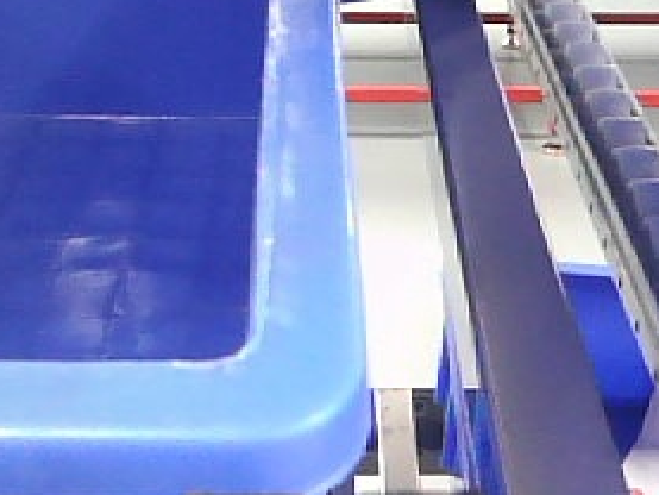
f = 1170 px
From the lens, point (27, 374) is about 0.170 meters away.
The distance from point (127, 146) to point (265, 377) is 0.440 meters.
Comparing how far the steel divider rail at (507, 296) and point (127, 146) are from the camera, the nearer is the steel divider rail at (507, 296).
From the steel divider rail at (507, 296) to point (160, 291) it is 0.141 meters.
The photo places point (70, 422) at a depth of 0.163 meters.
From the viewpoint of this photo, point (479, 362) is 0.427 meters away.
